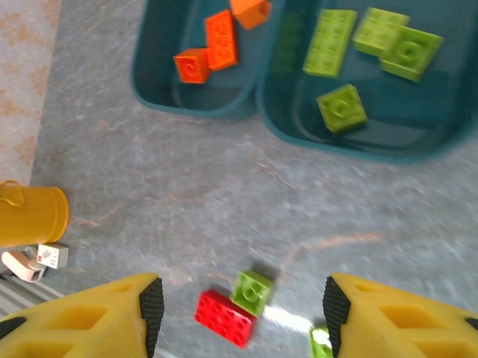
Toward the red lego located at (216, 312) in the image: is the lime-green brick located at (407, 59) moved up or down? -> down
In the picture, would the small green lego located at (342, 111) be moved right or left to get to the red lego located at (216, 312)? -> left
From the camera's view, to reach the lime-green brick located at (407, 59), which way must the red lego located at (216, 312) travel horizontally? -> right
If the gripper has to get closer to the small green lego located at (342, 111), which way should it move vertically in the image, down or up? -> up
